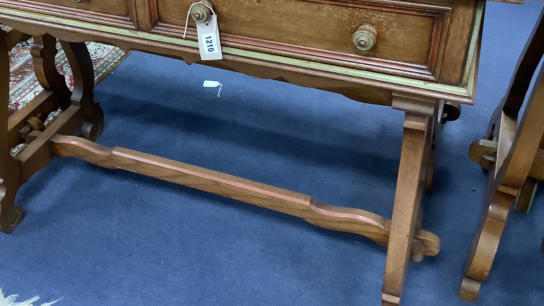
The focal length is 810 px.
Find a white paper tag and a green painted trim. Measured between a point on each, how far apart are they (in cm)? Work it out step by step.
White paper tag: at (209, 39), depth ≈ 149.8 cm
Green painted trim: at (196, 45), depth ≈ 152.4 cm
Difference in the image plane ≈ 2.6 cm
Depth difference = 152.4 − 149.8 = 2.6 cm
Straight-line distance = √(difference in the image plane² + depth difference²) = √(2.6² + 2.6²) = 3.7 cm
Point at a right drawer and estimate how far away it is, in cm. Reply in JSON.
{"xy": [311, 22], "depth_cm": 142.2}
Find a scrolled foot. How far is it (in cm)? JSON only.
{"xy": [4, 208], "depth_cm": 205.3}
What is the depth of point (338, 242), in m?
2.021
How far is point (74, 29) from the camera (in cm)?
161.5
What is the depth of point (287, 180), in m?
2.204
